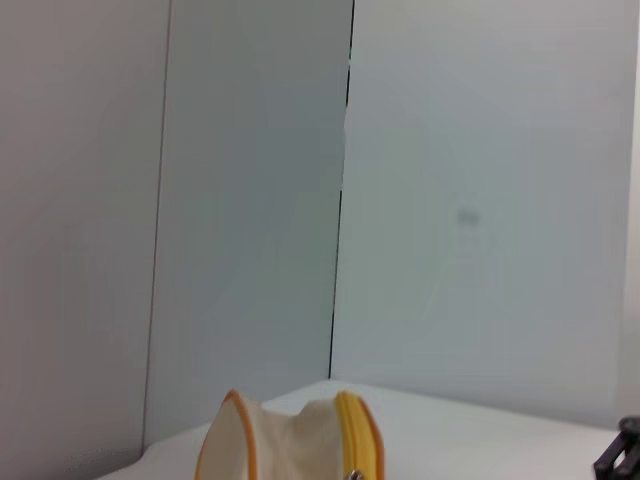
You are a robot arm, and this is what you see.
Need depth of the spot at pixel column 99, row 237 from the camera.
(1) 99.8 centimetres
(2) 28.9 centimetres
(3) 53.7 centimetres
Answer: 3
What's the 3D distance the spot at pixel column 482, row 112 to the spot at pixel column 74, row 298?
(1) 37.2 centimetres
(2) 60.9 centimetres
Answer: 2
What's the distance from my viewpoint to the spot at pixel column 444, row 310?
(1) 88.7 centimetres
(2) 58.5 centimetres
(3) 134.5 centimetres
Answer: 1
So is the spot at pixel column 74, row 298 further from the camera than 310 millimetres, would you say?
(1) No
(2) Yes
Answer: 2
